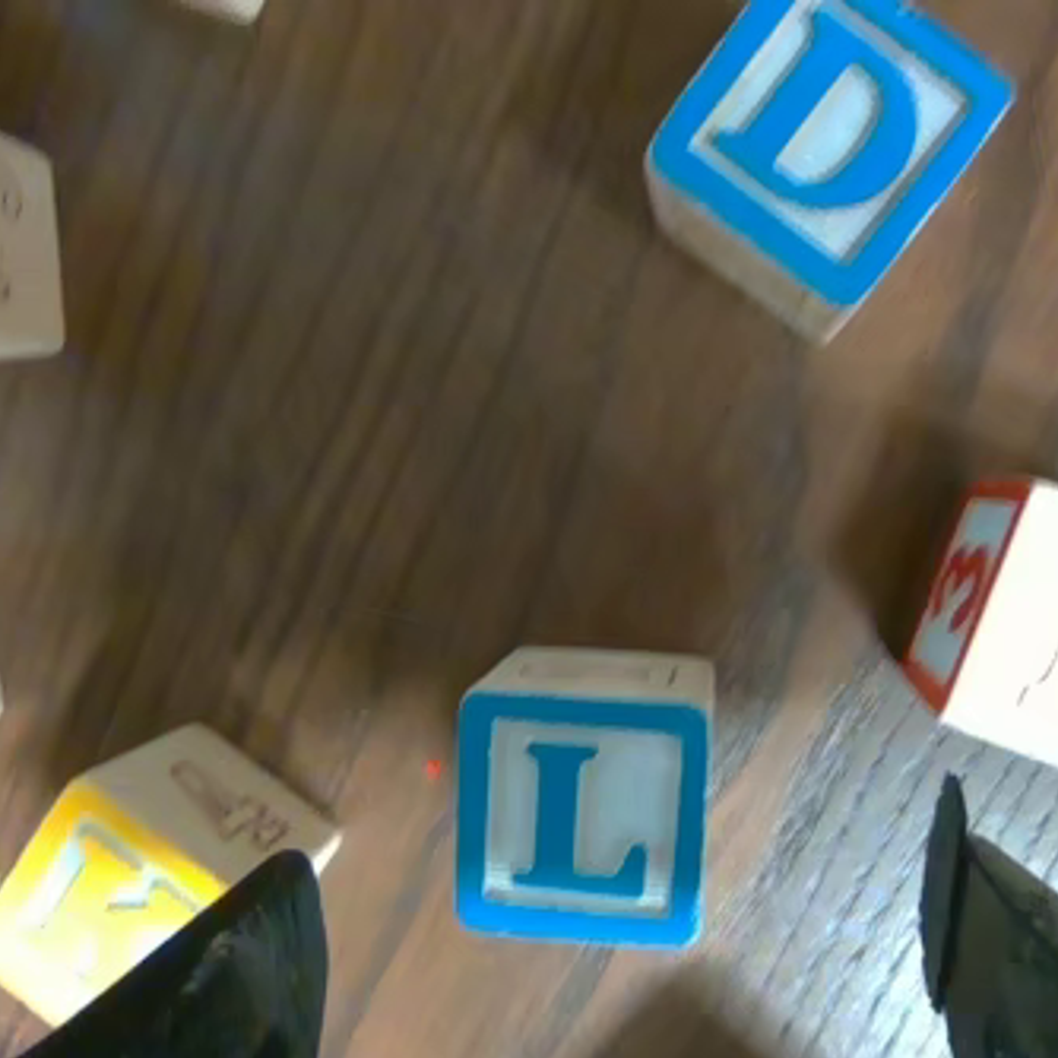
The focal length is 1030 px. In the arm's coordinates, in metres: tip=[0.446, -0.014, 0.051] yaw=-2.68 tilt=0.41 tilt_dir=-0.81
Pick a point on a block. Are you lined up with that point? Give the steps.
Block: at (837, 109)
Where the gripper would land: (643, 850)
Gap right in the image ≈ 0.022 m
Gap up in the image ≈ 0.084 m
Image right, in the arm's axes = (cos(yaw), sin(yaw)) = (cos(-2.68), sin(-2.68)) = (-0.895, -0.445)
Image up, in the arm's axes = (-sin(yaw), cos(yaw)) = (0.445, -0.895)
Move = gap right · image right + gap up · image up = 0.022 · (-0.895, -0.445) + 0.084 · (0.445, -0.895) = (0.018, -0.085) m
Target = tip + move = (0.446, -0.014) + (0.018, -0.085) = (0.464, -0.099) m
Length of the move = √(0.018² + (-0.085)²) = 0.087 m
Lined up (within 0.02 m)? 0.087 ≥ 0.02, so no
